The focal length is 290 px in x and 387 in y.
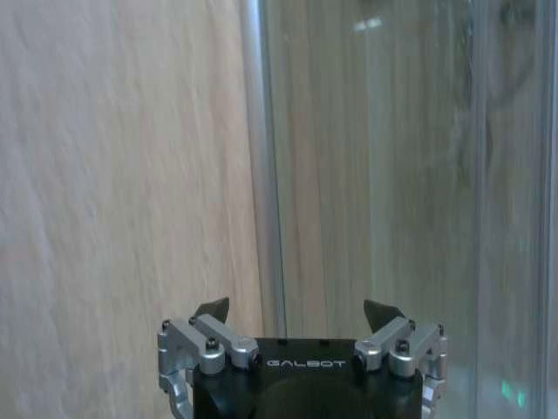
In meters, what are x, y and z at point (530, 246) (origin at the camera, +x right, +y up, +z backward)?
(0.335, -0.032, -0.382)

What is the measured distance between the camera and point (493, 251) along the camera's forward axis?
0.391m

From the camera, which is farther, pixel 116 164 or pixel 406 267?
pixel 406 267

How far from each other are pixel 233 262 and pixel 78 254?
0.237 m

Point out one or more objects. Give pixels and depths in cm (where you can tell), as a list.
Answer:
- tiled wall (114, 175): 33.8 cm
- glass shower door (384, 166)

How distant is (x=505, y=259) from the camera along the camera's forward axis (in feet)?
1.274

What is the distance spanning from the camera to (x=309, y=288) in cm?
54.3

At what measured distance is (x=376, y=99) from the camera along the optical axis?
449mm

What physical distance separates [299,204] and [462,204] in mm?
259

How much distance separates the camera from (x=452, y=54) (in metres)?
0.389

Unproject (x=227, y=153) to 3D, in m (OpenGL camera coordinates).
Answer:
(-0.092, 0.078, -0.485)

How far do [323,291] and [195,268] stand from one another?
233 millimetres

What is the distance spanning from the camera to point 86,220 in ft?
1.035

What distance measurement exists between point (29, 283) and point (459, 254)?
517 millimetres

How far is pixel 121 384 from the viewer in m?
0.348

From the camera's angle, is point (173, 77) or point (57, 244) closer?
point (57, 244)

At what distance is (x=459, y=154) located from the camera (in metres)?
0.397

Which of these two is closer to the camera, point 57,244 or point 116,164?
point 57,244
